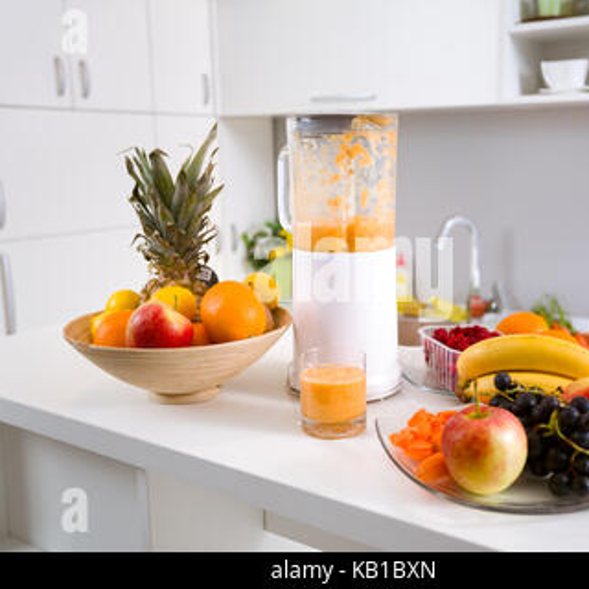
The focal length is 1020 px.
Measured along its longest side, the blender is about 0.37 m.
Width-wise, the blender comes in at 0.13 m.
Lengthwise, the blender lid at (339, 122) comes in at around 0.14 m.
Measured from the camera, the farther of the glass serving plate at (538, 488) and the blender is the blender.
